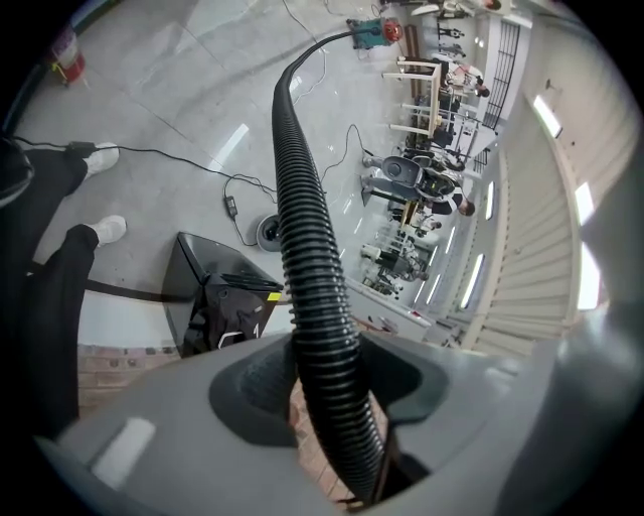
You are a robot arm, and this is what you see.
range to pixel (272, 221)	1.1 m.
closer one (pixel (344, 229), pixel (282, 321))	Pixel (282, 321).
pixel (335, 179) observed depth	1.5 m.
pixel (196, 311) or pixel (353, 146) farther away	Pixel (353, 146).
